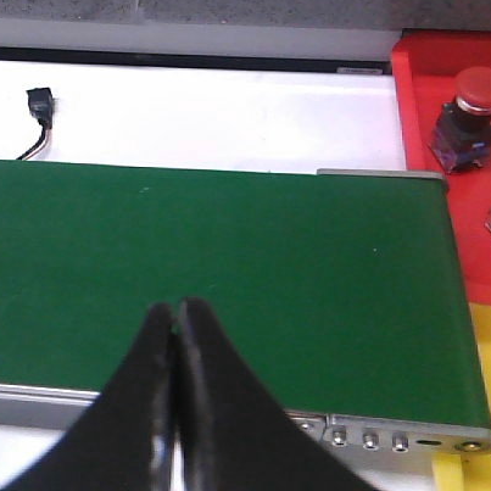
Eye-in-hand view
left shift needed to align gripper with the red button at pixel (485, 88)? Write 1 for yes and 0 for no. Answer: 0
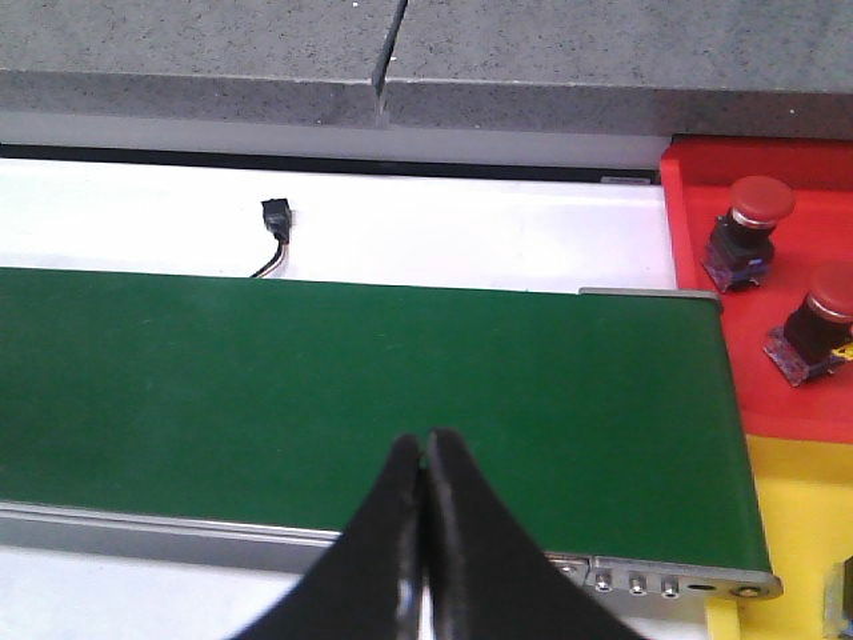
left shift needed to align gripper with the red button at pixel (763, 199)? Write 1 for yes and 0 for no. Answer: 0
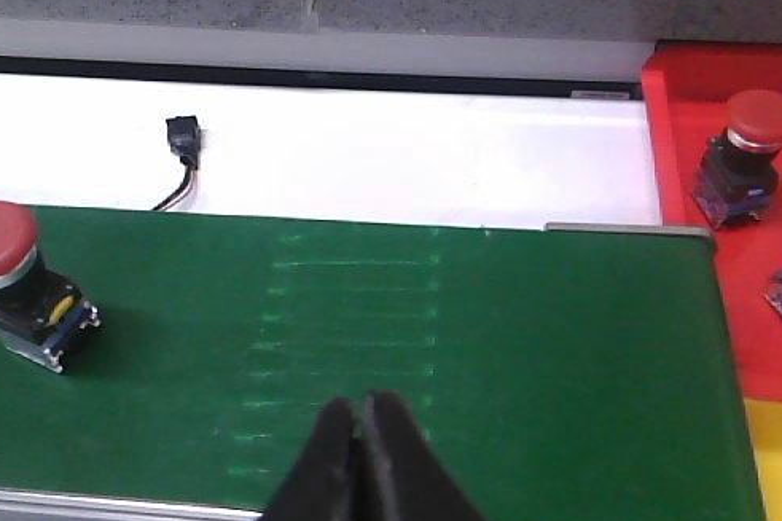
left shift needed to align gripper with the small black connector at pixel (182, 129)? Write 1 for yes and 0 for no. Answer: 1
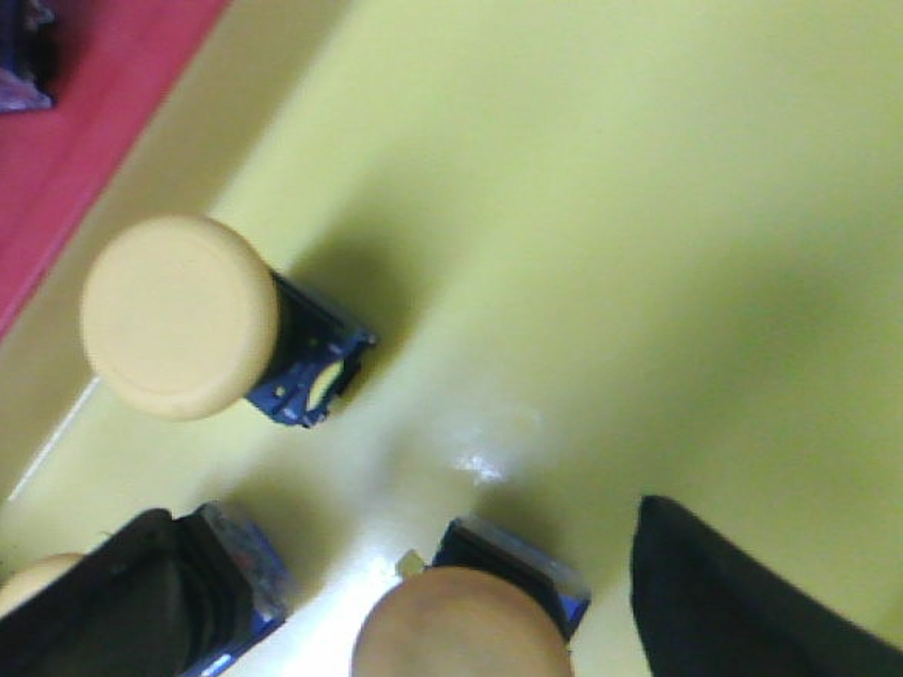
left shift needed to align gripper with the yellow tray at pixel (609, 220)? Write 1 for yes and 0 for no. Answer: 0
